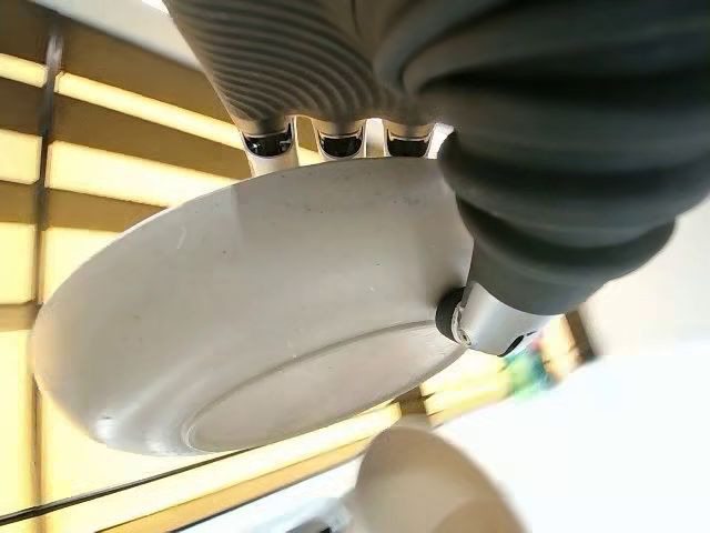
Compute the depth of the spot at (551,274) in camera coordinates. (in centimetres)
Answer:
It's about 7.3 centimetres away.
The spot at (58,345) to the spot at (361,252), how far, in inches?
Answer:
Looks like 4.0 inches.
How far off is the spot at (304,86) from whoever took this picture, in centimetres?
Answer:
Around 8.5 centimetres.
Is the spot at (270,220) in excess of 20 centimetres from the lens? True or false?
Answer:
False.
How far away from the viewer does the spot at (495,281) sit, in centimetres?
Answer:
Looks like 8.8 centimetres.
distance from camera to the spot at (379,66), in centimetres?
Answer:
6.4 centimetres or so.
